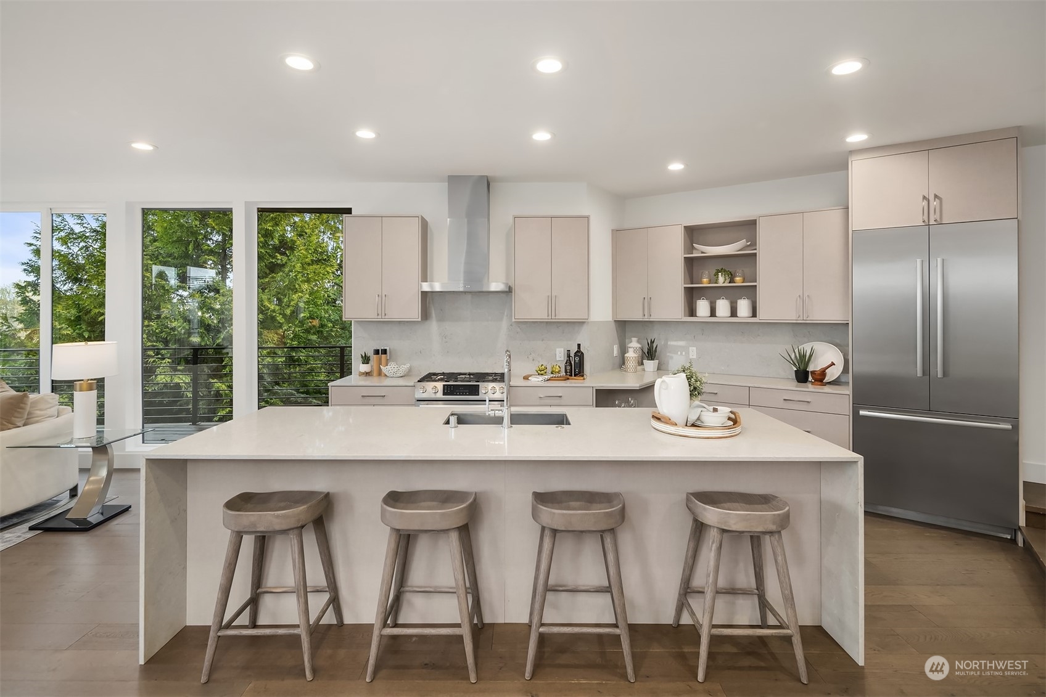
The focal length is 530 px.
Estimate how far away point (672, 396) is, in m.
2.312
